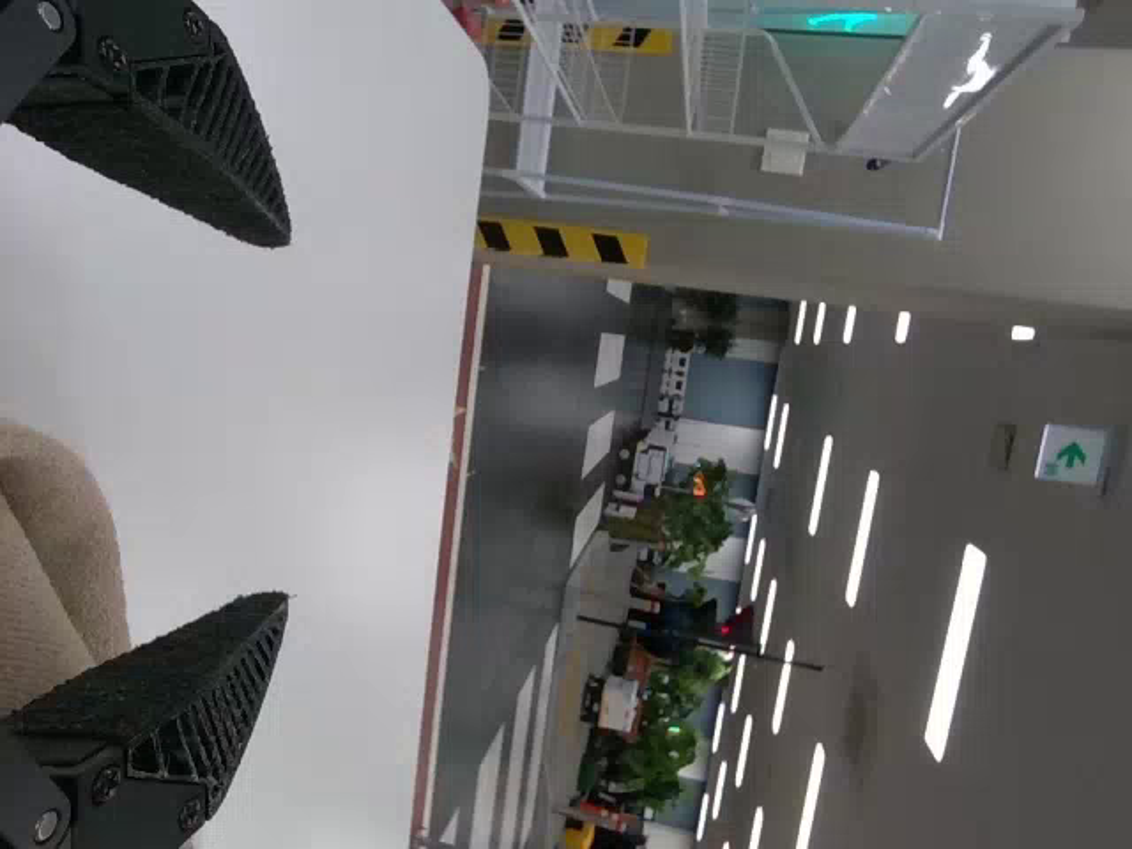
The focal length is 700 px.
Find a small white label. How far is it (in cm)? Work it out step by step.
Location: (1074, 451)
Endpoints: (1069, 481), (1075, 427)
Size in the image = √((1075 - 1069)² + (481 - 427)²) = 54 px
Actual size ≈ 22.2 cm
Distance from the camera = focal length × actual size / size in the image = 700 × 22.2 / 54 = 287.8 cm
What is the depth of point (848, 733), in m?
5.711
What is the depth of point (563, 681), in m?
7.213
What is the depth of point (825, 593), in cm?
727.7
